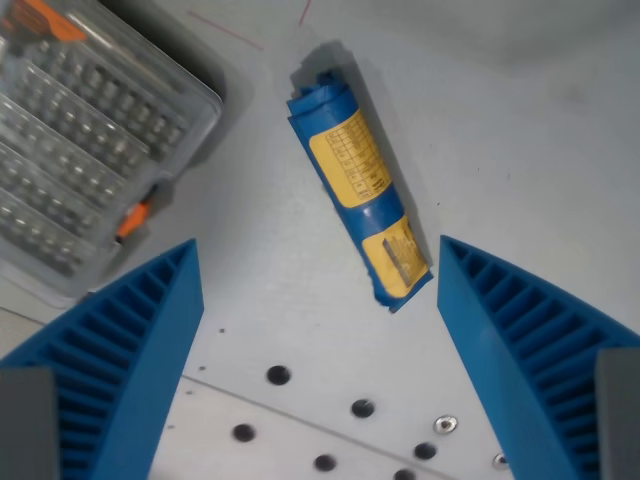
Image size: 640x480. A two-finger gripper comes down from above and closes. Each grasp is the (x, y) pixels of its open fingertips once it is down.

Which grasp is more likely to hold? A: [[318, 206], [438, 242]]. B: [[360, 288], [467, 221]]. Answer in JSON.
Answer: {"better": "A", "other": "off_balance"}

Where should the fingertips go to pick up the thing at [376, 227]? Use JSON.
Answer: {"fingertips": [[320, 212], [410, 173]]}

